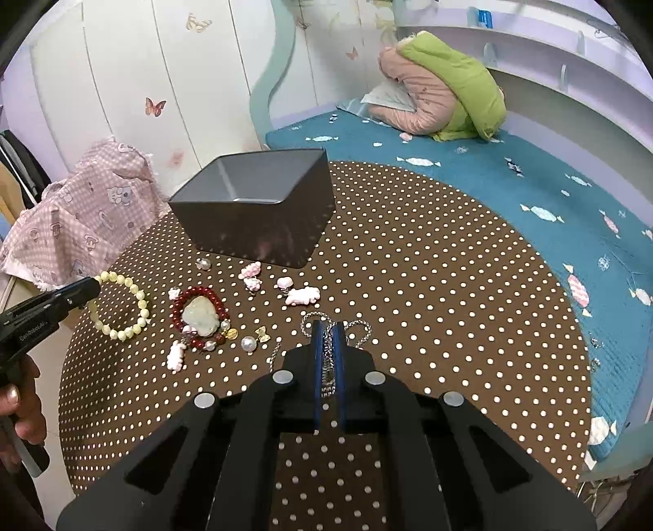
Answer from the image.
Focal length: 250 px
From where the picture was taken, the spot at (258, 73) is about 1058 mm away.
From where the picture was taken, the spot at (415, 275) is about 191 mm away.
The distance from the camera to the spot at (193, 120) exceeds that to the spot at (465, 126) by 145 mm.
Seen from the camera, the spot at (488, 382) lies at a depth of 124 mm.
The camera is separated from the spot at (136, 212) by 816 mm.
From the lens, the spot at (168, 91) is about 873 mm away.
